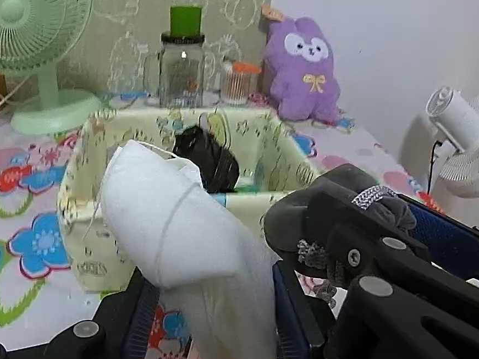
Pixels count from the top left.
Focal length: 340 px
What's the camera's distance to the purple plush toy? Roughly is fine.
0.57 metres.

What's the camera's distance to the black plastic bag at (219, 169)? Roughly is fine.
0.32 metres.

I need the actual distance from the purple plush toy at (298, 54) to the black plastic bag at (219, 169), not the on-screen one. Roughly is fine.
0.37 metres.

